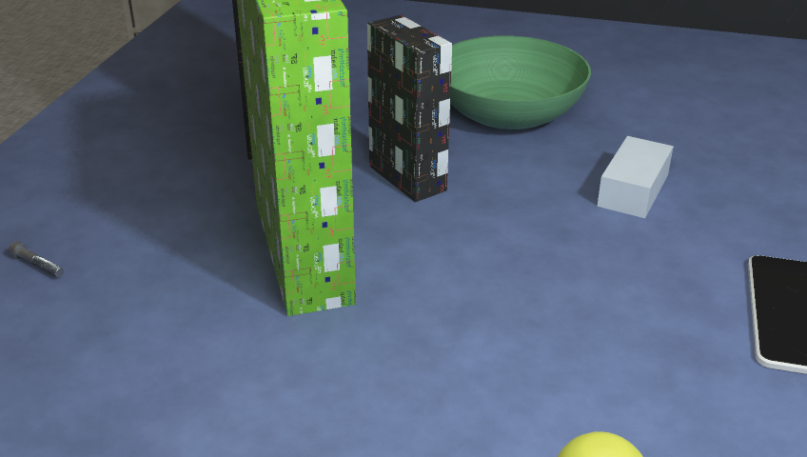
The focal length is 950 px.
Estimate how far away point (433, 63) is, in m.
0.932
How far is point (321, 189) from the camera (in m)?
0.789
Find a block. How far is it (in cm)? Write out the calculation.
Location: (635, 176)
Edges: (606, 169), (662, 183)
Apparent size = sqrt((662 - 606)^2 + (183 - 169)^2) = 58 px
Real size ≈ 6.3 cm
Distance from the camera = focal length * real size / apparent size = 950 * 6.3 / 58 = 103.2 cm
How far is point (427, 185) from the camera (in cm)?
100.8
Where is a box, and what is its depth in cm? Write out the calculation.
Location: (408, 106)
Edges: (409, 20), (409, 197)
Apparent size = 197 - 20 = 177 px
Real size ≈ 18.4 cm
Distance from the camera = focal length * real size / apparent size = 950 * 18.4 / 177 = 98.8 cm
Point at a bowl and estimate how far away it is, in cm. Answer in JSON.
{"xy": [515, 80], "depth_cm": 122.5}
